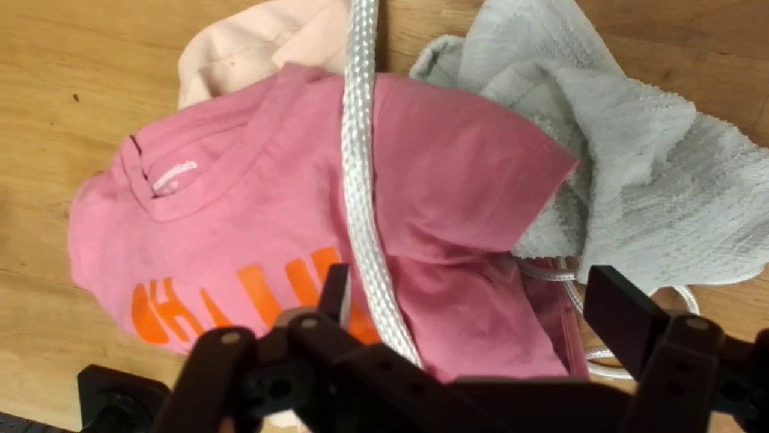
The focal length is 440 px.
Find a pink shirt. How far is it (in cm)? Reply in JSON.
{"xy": [300, 211], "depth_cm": 21.0}
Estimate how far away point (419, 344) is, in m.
0.21
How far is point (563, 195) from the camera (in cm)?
17.9
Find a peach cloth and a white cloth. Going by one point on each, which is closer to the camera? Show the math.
Peach cloth: at (264, 48), depth ≈ 23.6 cm
White cloth: at (649, 157), depth ≈ 17.5 cm
Compare the depths: 17.5 < 23.6
Closer to the camera: white cloth
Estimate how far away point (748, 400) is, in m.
0.11
